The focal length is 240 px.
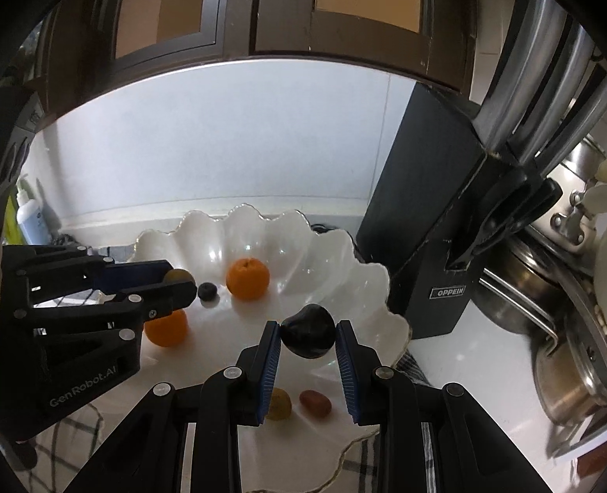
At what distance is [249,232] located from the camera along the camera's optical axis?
27.6cm

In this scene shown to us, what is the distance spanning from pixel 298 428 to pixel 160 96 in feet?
1.224

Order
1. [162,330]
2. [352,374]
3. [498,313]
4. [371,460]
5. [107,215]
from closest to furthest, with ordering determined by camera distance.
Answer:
[352,374] → [371,460] → [162,330] → [498,313] → [107,215]

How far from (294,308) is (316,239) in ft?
0.250

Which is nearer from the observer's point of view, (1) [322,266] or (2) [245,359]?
(2) [245,359]

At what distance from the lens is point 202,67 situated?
0.206 m

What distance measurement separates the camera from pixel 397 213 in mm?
203

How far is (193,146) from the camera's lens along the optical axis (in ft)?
0.879

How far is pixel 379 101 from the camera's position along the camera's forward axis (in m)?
0.249

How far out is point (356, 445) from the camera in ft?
0.452

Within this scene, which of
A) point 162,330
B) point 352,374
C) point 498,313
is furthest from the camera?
point 498,313

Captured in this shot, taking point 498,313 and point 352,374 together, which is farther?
point 498,313

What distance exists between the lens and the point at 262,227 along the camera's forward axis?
276mm

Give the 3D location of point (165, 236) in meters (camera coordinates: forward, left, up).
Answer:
(0.243, 0.158, 0.013)

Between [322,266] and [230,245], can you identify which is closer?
[322,266]

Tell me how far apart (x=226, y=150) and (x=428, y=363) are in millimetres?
336

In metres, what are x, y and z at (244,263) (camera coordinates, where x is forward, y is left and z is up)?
(0.238, 0.059, -0.017)

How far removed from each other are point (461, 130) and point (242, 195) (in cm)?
27.5

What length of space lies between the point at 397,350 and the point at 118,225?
0.410m

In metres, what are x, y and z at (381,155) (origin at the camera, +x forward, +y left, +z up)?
(0.296, -0.103, 0.124)

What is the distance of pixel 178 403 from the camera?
0.196 feet

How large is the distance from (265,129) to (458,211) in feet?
0.765

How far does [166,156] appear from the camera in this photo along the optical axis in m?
0.269
